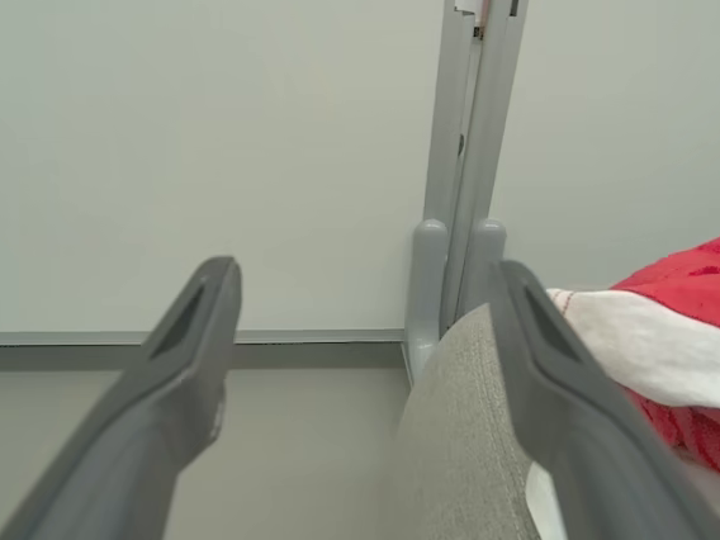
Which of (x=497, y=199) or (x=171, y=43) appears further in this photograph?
(x=497, y=199)

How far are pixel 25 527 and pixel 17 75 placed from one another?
2.123ft

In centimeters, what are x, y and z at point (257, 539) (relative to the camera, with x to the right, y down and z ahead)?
(-10.2, 26.8, 63.4)

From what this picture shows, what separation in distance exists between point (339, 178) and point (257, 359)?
30.3 cm

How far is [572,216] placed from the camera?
0.73 meters

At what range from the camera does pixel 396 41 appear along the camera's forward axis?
0.61 metres

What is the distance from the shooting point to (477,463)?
0.33 metres

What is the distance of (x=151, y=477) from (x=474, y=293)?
0.70m

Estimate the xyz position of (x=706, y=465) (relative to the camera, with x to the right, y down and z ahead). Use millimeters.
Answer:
(140, 79, 258)

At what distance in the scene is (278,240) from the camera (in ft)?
2.35

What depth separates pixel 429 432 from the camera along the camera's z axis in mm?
392

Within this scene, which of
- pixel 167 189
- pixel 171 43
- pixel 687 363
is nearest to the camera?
pixel 687 363

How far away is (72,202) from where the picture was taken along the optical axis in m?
0.67

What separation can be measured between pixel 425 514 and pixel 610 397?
305mm

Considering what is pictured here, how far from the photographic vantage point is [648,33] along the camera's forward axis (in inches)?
24.50

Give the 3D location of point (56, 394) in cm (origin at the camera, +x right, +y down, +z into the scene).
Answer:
(-38.0, 15.7, 77.7)

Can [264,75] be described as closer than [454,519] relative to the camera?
No

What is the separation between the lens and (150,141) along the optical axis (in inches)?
25.15

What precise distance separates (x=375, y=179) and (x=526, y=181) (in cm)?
17.2

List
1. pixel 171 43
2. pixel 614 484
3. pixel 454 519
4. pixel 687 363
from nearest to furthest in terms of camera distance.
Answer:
pixel 614 484 < pixel 687 363 < pixel 454 519 < pixel 171 43

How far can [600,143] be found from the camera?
0.69m

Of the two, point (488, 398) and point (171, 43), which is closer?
point (488, 398)

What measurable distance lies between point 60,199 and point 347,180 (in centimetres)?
31.6
